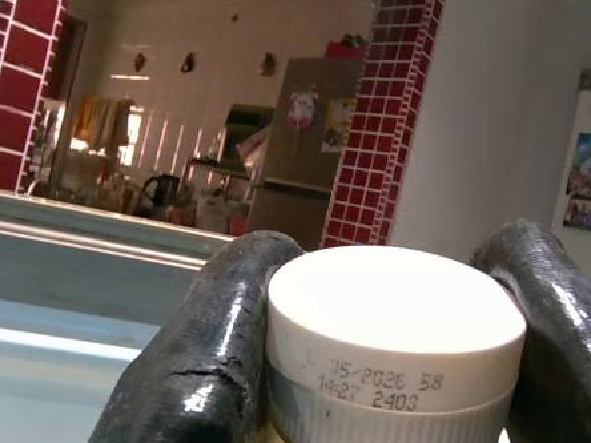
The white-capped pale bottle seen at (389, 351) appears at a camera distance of 2.4 inches.
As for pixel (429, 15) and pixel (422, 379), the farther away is pixel (429, 15).
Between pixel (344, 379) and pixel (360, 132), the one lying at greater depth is pixel (360, 132).
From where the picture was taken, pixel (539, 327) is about 2.6 inches away.
